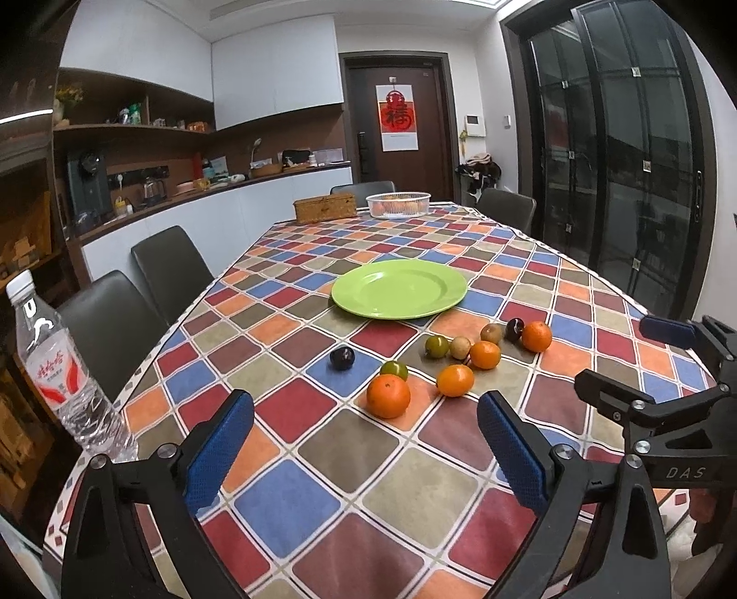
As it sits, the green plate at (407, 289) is 1.7 cm tall.
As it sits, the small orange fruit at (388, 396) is 3.3 cm tall.
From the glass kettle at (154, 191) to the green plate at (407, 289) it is 169.1 cm.
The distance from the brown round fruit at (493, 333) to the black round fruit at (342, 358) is 17.6 cm.
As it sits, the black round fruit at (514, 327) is 2.3 cm tall.
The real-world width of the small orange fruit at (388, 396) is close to 3.9 cm.
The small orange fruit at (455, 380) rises 2.7 cm from the table.
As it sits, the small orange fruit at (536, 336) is 3.2 cm tall.
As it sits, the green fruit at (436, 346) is 2.3 cm tall.
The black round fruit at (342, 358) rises 2.0 cm from the table.
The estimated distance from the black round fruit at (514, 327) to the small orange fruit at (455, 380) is 12.6 cm.
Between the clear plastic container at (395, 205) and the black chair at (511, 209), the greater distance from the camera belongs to the clear plastic container.
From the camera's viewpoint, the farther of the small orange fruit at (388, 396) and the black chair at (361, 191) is the black chair.
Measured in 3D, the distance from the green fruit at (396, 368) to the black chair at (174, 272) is 108.4 cm.
